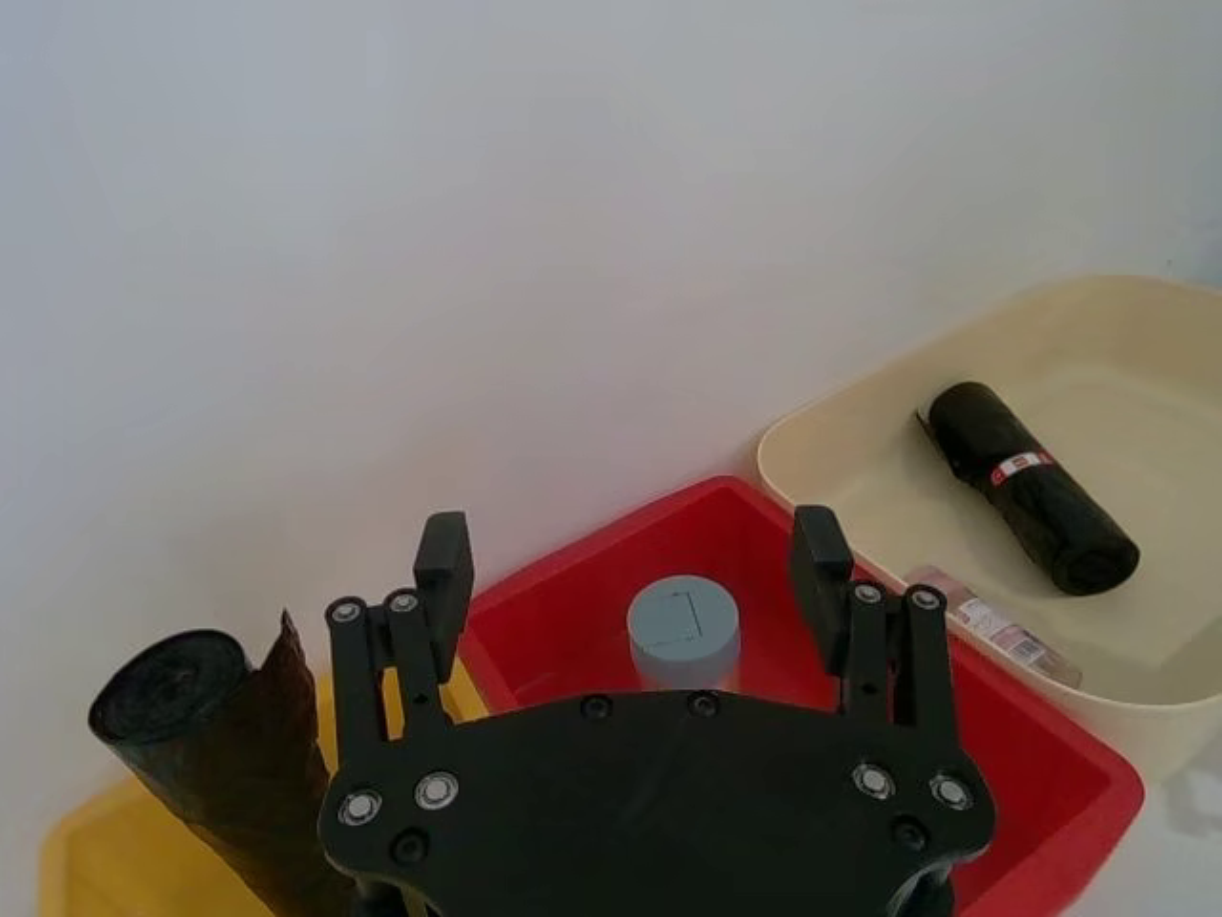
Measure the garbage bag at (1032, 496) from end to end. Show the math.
Physical span ≈ 16.1 cm
Endpoints: (939, 396), (1116, 586)
Span in the image = √((1116 − 939)² + (586 − 396)²) = 260 px
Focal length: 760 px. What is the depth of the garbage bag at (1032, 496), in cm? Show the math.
Depth = focal length × physical span ÷ span in the image = 760 × 16.1 ÷ 260 = 47.1 cm
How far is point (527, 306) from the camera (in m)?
0.35
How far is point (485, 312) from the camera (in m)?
0.34
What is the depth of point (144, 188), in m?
0.26
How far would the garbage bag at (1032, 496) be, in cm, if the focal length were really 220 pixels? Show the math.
Depth = focal length × physical span ÷ span in the image = 220 × 16.1 ÷ 260 = 13.6 cm
